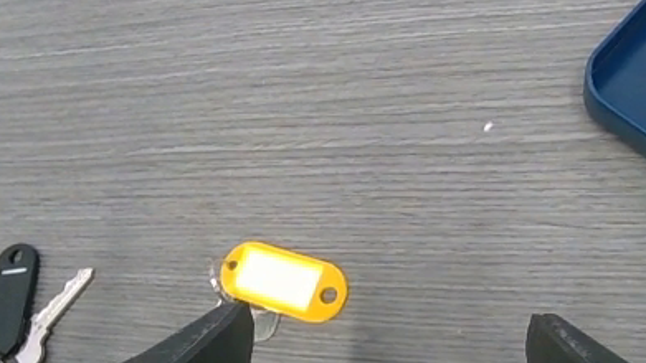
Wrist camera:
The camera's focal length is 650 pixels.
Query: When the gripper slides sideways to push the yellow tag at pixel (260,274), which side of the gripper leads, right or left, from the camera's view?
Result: Left
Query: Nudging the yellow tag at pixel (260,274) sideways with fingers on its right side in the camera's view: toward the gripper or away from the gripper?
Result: Away from the gripper
